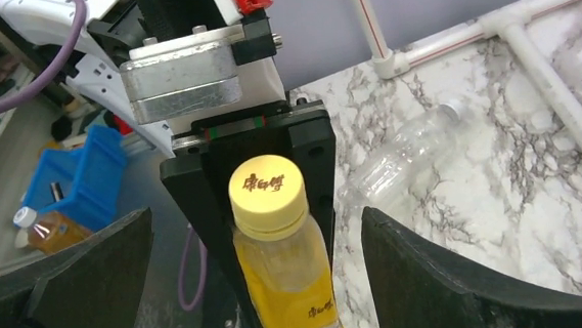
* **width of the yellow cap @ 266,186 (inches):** 1.1
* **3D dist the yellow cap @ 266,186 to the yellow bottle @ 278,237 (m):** 0.021
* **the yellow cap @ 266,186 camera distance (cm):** 15.3
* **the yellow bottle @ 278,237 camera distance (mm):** 157
